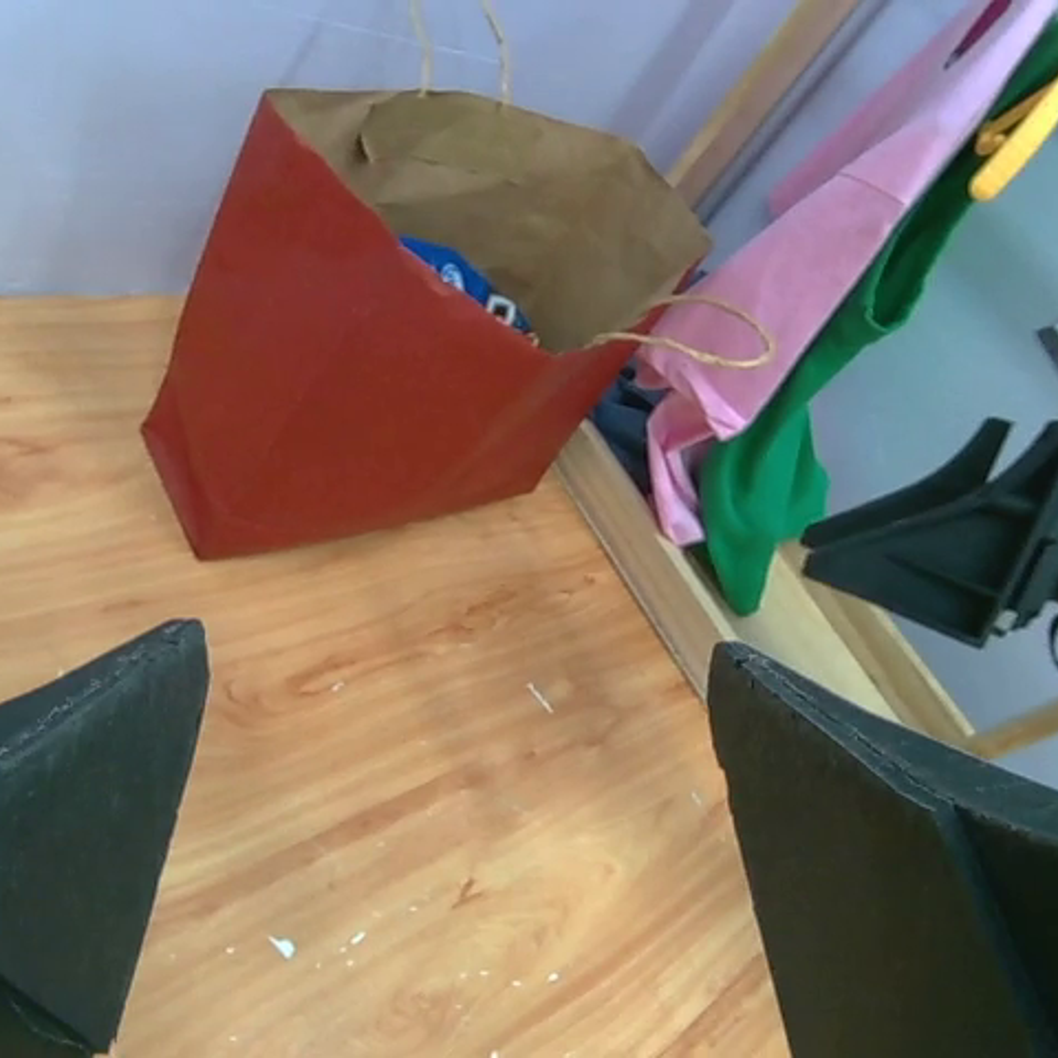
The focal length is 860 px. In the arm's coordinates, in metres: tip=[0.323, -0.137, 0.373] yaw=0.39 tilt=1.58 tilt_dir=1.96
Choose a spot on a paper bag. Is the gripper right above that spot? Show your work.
Paper bag: at (342, 397)
Where the gripper would land: (119, 1025)
Error right in the image ≈ 0.017 m
Error up in the image ≈ 0.271 m
Image right, in the arm's axes = (cos(yaw), sin(yaw)) = (cos(0.39), sin(0.39)) = (0.925, 0.380)
Image up, in the arm's axes = (-sin(yaw), cos(yaw)) = (-0.380, 0.925)
Move = error right × image right + error up × image up = 0.017 × (0.925, 0.380) + 0.271 × (-0.380, 0.925) = (-0.087, 0.257) m
Target = tip + move = (0.323, -0.137) + (-0.087, 0.257) = (0.236, 0.120) m
Length of the move = √((-0.087)² + 0.257²) = 0.271 m
Lined up (within 0.02 m)? 0.271 ≥ 0.02, so no
